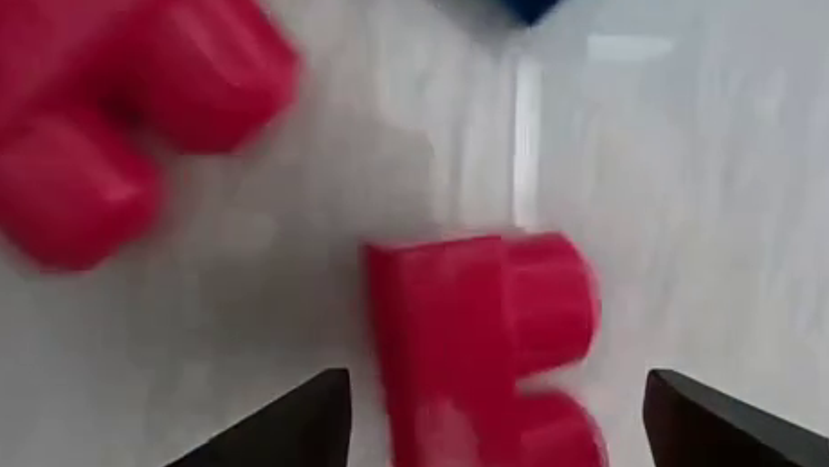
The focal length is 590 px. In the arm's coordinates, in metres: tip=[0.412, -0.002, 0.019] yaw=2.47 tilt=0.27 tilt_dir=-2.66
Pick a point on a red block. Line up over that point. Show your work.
Red block: pixel (489, 406)
Going straight down, the gripper lands at: (498, 408)
Error right in the image ≈ -0.003 m
Error up in the image ≈ 0.003 m
Image right, in the arm's axes = (cos(yaw), sin(yaw)) = (cos(2.47), sin(2.47)) = (-0.783, 0.622)
Image up, in the arm's axes = (-sin(yaw), cos(yaw)) = (-0.622, -0.783)
Move = error right * image right + error up * image up = -0.003 * (-0.783, 0.622) + 0.003 * (-0.622, -0.783) = (0.000, -0.004) m
Target = tip + move = (0.412, -0.002) + (0.000, -0.004) = (0.412, -0.006) m
Length of the move = sqrt(0.000^2 + (-0.004)^2) = 0.004 m
Lined up before moving (within 0.02 m)? 0.004 < 0.02, so yes
